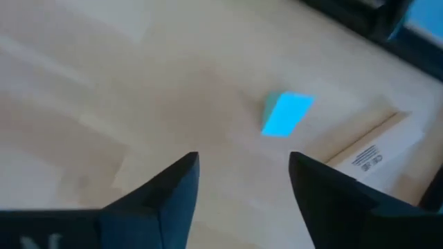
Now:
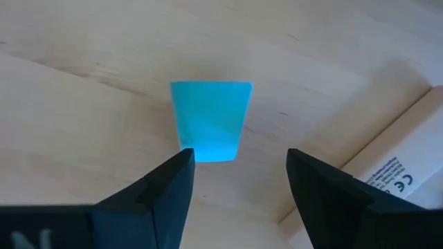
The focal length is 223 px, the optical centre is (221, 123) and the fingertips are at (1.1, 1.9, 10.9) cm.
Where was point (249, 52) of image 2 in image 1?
[307, 81]
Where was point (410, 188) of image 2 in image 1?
[381, 162]
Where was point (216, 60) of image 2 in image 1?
[290, 83]
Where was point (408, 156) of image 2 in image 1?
[382, 145]
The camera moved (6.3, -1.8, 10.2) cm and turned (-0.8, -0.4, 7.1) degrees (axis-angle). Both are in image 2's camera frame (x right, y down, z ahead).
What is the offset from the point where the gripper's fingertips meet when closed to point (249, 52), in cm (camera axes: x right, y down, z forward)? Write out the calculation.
Match in image 1: (307, 81)
Lens distortion: small
Without the rotation = (307, 81) rotated by (0.8, 0.4, -7.1) degrees = (303, 67)
Disparity in x = 303 − 249 = 54 px
Pixels from centre = 303 − 221 = 82 px
Depth = (focal length × move right − pixels from centre × move ahead) / disparity = (223 × 6.3 − 82 × 10.2) / 54 = (1404.9 − 836.4) / 54 = 568.5 / 54 = 10.5 cm
Right of the camera = (x − centre x) × depth / focal length = (249 − 221) × 10.5 / 223 = 1.3 cm
Down from the camera = (y − centre y) × depth / focal length = (52 − 123) × 10.5 / 223 = -3.3 cm
From the fingertips = (right, down, depth) − fingertips = (1.3, -3.3, 10.5) − (1.1, 1.9, 10.9) = (0.2, -5.2, -0.4) cm
Between the fingers? no
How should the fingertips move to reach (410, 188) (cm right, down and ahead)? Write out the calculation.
Match in image 1: (381, 162)
Lens distortion: small
Without the rotation = (381, 162) rotated by (0.8, 0.4, -7.1) degrees = (387, 139)
Disparity in y = 139 − 188 = -49 px
Pixels from centre = 139 − 123 = 16 px
Depth = (focal length × move down − pixels from centre × move ahead) / disparity = (223 × (-1.8) − 16 × 10.2) / (-49) = (-401.4 − 163.2) / (-49) = -564.6 / (-49) = 11.5 cm
Right of the camera ≈ 9.9 cm
Down from the camera ≈ 3.4 cm
From the fingertips = (right, down, depth) − fingertips = (9.9, 3.4, 11.5) − (1.1, 1.9, 10.9) = (8.8, 1.5, 0.6) cm
Between the fingers? no
